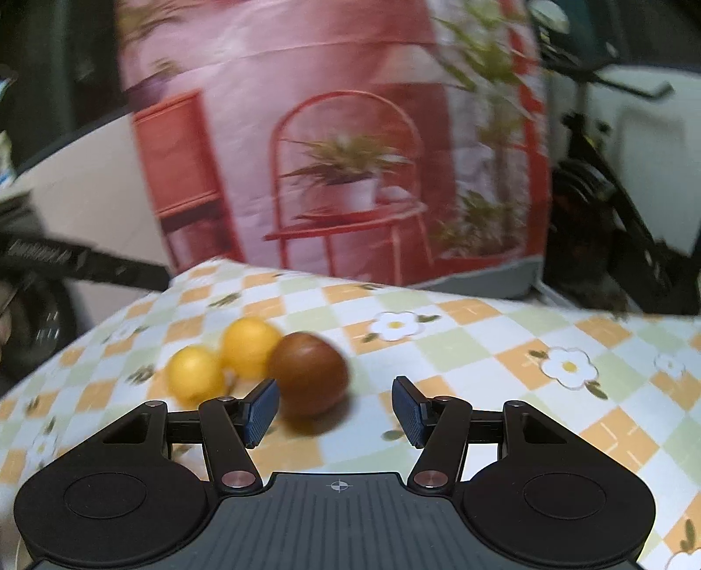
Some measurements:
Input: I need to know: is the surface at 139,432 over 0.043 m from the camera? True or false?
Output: true
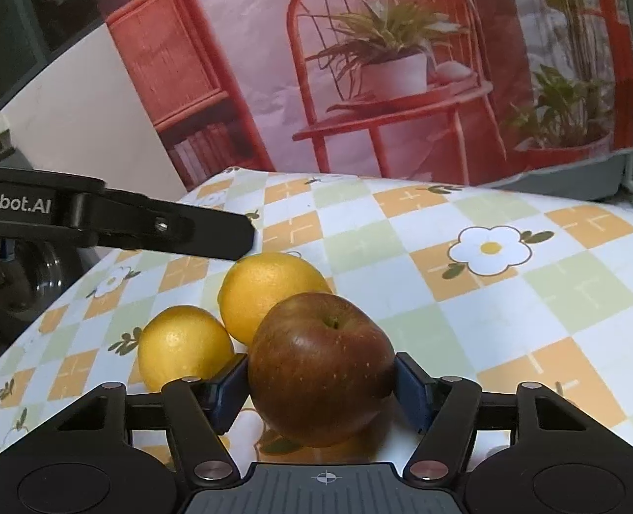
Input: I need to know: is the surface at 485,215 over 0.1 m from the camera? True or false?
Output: true
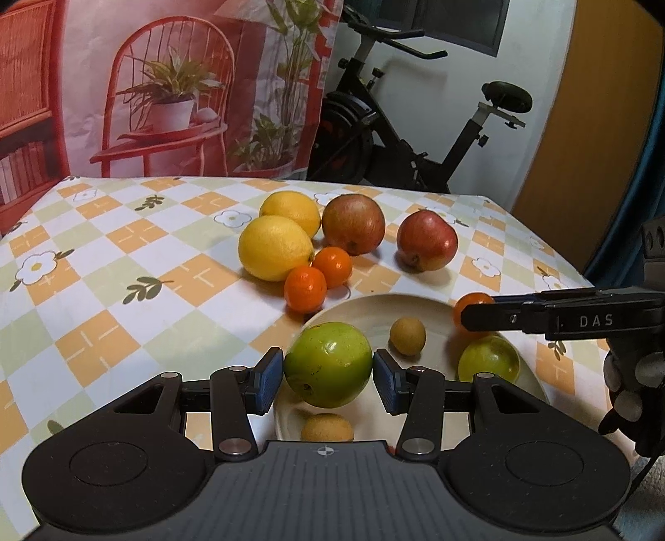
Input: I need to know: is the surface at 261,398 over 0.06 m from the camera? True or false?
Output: true
